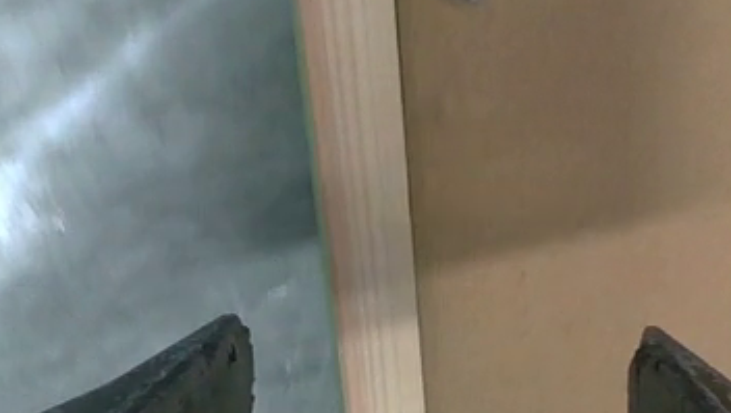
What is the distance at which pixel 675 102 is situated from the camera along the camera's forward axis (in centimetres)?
16.6

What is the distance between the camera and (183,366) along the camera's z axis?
12.1 centimetres

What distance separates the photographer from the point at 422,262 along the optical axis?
171 millimetres

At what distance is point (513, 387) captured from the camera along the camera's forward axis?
18.6 cm

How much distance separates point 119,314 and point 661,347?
0.101 metres

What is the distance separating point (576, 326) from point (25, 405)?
10.9 cm

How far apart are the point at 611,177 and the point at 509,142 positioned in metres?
0.023

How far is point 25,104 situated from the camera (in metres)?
0.157

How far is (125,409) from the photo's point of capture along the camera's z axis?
10.4cm

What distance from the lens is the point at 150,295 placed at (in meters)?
0.174

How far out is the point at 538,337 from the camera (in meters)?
0.182

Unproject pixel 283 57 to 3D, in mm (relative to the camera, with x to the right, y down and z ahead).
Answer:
(-14, -26, 160)

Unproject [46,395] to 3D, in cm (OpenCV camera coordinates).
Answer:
(-6.0, 3.6, 17.9)

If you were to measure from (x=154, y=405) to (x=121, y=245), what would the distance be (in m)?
0.068

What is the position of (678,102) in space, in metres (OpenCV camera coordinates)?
(0.060, -0.020, 0.166)

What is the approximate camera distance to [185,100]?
0.161 metres

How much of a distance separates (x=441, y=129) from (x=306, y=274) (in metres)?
0.040

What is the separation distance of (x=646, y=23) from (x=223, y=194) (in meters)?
0.083
